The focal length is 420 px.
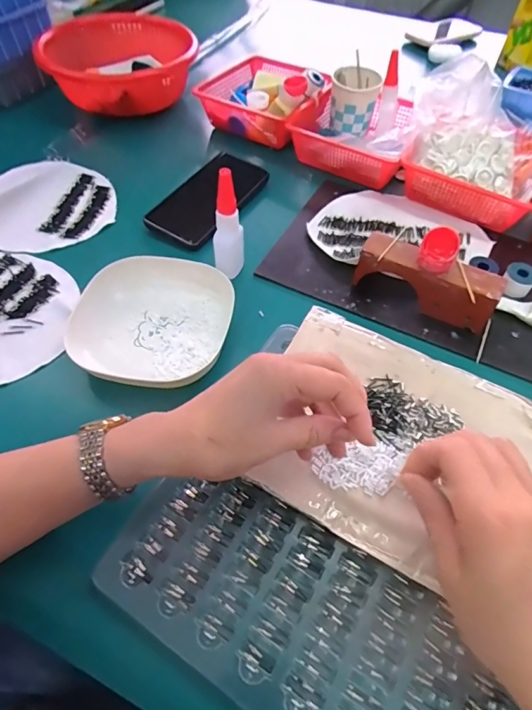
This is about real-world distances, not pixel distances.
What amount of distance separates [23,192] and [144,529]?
0.451m

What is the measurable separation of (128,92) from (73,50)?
0.509 feet

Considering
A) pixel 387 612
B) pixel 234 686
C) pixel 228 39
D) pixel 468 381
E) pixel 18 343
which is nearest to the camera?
pixel 234 686

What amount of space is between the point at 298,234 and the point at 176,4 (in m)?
0.891

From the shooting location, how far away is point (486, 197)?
0.475m

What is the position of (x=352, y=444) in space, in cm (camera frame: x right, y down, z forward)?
(6.6, 6.8, 32.1)

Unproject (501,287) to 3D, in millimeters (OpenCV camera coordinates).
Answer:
(214, -61, 384)

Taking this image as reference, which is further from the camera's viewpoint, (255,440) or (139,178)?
(139,178)

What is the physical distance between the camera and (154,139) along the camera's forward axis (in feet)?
2.229

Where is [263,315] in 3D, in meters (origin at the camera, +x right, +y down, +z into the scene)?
(-0.002, -0.040, 0.426)

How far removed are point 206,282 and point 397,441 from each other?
0.752ft

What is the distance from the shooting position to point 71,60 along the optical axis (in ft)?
2.060

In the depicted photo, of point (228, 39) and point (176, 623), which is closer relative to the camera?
point (176, 623)

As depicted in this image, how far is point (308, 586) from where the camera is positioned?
0.284m

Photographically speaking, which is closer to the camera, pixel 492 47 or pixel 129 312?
pixel 129 312

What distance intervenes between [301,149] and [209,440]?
445mm

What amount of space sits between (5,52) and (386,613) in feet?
2.504

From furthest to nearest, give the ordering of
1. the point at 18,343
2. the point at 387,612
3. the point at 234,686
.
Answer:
the point at 18,343, the point at 387,612, the point at 234,686

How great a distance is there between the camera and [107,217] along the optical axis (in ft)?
1.655

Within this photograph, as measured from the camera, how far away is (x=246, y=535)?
0.297 m

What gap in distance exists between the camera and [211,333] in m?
0.394

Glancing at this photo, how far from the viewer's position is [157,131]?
0.677 meters

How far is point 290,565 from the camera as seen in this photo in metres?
0.288
